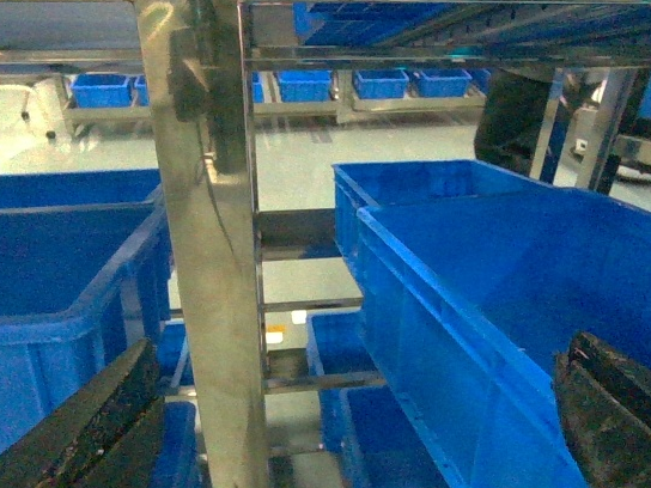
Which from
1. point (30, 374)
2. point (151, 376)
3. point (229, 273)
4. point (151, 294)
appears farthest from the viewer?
point (151, 294)

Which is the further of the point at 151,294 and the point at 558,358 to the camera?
the point at 151,294

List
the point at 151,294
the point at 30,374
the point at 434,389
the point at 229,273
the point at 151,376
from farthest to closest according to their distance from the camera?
the point at 151,294 > the point at 434,389 > the point at 30,374 > the point at 229,273 > the point at 151,376

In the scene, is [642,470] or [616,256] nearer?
[642,470]

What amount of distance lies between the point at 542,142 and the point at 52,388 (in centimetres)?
99.9

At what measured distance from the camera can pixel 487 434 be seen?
0.351 m

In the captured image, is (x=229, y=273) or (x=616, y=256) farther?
(x=616, y=256)

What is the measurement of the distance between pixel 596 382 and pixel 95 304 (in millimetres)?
354

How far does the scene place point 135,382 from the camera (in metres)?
0.089

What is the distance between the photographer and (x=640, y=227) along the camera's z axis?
58.9cm

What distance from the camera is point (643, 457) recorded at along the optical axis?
7.5 centimetres

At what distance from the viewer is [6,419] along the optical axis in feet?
1.164

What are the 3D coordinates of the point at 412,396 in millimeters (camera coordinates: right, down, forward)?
(88, 155, 488)

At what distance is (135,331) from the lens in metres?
0.486

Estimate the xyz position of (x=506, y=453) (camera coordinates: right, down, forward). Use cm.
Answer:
(12.4, 14.5, 33.0)

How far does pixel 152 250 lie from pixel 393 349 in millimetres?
315

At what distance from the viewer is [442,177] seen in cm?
108.0

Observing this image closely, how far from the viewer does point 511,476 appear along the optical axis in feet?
1.077

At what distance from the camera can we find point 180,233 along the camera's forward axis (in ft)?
0.715

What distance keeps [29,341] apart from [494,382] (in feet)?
1.037

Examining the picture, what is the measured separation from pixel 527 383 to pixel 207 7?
270 mm

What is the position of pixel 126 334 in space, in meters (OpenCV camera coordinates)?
(-0.189, 0.086, 0.455)

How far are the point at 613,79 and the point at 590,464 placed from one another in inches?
42.27
